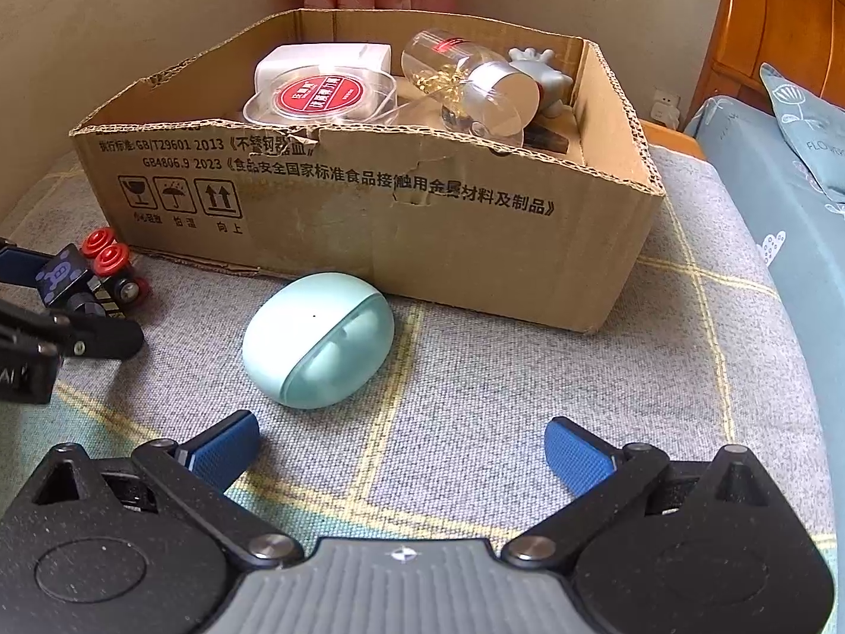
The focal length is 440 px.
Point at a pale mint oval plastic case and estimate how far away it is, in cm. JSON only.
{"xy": [317, 340], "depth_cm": 14.5}
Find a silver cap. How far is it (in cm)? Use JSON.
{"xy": [478, 81], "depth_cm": 20.4}
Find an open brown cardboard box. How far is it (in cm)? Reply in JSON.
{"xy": [418, 230], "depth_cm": 15.3}
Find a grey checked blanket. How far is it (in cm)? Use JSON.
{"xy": [537, 384], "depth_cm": 16.4}
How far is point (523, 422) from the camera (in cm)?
15.4
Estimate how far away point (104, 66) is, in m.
0.300
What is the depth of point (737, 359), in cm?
17.1
